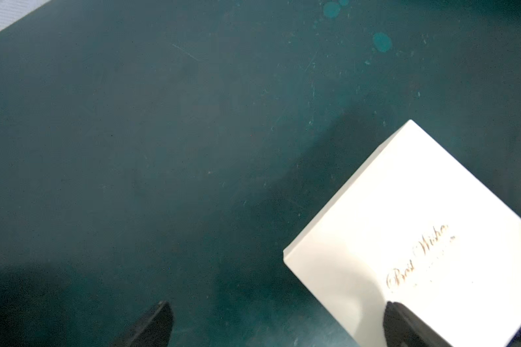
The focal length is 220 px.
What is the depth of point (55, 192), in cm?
14.2
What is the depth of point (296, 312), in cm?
12.7
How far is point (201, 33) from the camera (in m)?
0.158
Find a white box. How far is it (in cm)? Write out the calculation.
Position in the image: (414, 229)
Endpoints: (357, 342), (492, 193)
Size in the image = sqrt((492 - 357)^2 + (342 - 193)^2) = 201 px
Real size: about 8.7 cm
Distance = focal length * real size / size in the image = 220 * 8.7 / 201 = 9.5 cm
